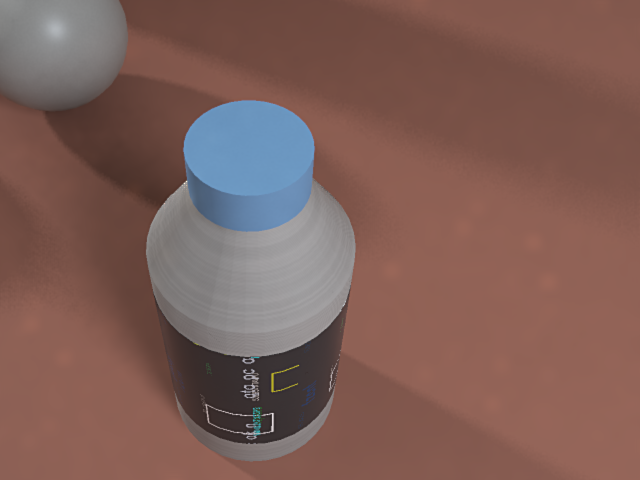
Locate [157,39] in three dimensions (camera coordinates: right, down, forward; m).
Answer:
(-0.080, -0.099, 0.387)

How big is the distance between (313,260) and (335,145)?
0.537ft

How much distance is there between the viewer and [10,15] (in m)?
0.302

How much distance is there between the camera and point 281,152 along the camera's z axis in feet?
0.591

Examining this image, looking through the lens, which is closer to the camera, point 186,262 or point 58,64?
point 186,262

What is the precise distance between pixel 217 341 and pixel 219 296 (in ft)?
0.049

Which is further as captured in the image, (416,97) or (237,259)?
(416,97)

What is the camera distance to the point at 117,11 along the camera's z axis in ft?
1.075

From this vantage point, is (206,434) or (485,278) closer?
(206,434)

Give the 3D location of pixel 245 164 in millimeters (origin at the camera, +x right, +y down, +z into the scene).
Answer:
(-17, -17, 177)

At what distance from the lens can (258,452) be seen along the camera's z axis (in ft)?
0.841

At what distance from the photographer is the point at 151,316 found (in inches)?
11.54

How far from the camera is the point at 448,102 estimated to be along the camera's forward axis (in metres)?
0.371

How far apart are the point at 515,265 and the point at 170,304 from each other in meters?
0.166

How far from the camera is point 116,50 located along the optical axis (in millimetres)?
329

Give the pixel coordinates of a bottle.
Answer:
(251, 283)

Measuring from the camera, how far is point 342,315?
219 millimetres

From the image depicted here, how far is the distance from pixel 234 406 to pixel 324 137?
6.26 inches
